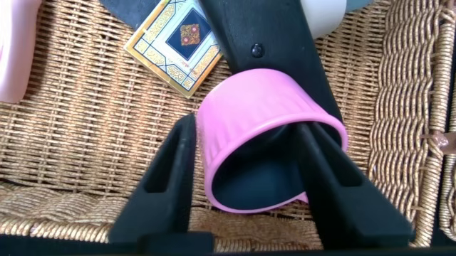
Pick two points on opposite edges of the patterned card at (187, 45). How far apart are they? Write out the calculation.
Actual size ~ 6.1 cm
Endpoints: (149, 16), (214, 66)
Size in pixels = sqrt((214 - 149)**2 + (66 - 16)**2) = 82 px
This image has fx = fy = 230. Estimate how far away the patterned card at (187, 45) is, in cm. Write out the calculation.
Depth = focal length * actual size / size in pixels = 230 * 6.1 / 82 = 17.1 cm
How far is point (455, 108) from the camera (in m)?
0.251
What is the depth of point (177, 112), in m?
0.205
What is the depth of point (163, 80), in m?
0.186
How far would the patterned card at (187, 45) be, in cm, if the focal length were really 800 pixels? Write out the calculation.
Depth = focal length * actual size / size in pixels = 800 * 6.1 / 82 = 59.5 cm
